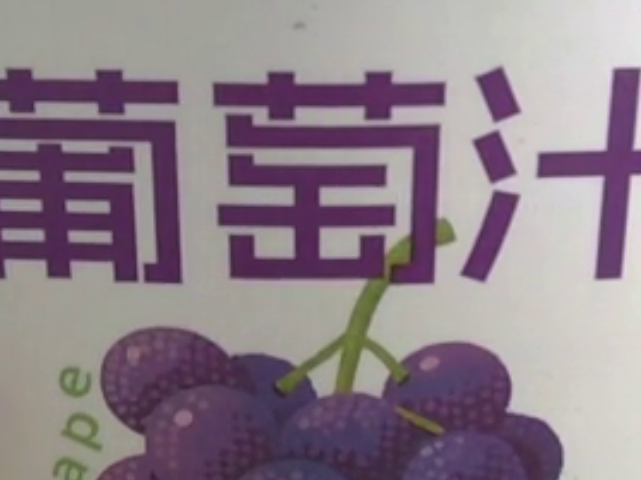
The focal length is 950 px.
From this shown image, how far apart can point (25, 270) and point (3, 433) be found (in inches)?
0.50

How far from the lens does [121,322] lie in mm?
64

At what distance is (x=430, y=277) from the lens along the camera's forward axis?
6.2 cm

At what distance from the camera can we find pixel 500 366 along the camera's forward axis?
0.07 meters

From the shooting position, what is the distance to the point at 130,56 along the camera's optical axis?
0.06m

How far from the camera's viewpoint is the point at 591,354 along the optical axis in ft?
0.21

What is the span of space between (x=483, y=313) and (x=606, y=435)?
13 millimetres

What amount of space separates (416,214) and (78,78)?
0.91 inches

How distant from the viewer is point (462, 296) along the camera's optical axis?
2.48 inches

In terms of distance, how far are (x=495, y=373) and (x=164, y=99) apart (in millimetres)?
29

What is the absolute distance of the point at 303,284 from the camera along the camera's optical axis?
6.2 cm

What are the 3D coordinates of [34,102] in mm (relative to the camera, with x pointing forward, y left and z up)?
(59, 18, 9)

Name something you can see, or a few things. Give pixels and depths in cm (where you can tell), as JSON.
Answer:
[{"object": "white rectangular label", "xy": [320, 92], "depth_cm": 5.8}, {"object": "clear plastic grape-juice bottle", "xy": [332, 332]}]

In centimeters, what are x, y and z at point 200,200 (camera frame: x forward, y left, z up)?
(6.1, 0.8, 0.3)

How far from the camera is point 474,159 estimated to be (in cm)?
6.0
